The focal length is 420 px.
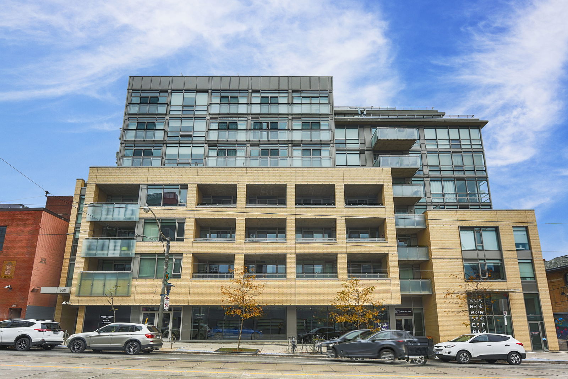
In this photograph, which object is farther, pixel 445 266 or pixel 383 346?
pixel 445 266

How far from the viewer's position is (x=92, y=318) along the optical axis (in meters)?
32.4

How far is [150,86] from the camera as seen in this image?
1602 inches

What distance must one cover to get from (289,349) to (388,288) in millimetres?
9689

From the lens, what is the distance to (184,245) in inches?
1288

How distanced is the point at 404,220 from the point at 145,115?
25.7 meters

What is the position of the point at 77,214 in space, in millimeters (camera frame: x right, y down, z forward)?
(-17340, 2132, 35062)

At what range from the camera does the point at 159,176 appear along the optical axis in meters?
34.6

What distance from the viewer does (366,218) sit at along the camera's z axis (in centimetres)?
3400

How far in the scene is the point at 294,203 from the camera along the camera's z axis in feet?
112

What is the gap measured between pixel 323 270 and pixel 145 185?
639 inches

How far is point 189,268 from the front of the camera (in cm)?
3216

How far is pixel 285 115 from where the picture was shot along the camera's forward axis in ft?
131

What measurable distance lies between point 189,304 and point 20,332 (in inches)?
475

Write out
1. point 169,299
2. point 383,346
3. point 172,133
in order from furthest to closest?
1. point 172,133
2. point 169,299
3. point 383,346

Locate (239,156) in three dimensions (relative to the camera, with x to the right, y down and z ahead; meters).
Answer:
(-4.14, -3.02, 38.78)

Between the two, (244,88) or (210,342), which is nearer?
(210,342)

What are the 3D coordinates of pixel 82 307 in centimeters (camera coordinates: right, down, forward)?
(-1545, 904, 3206)

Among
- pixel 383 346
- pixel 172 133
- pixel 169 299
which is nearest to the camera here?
pixel 383 346

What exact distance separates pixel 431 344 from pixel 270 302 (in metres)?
13.4

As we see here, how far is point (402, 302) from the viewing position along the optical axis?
35188mm

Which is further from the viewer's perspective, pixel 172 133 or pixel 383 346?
pixel 172 133

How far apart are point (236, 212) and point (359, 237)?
35.5 feet
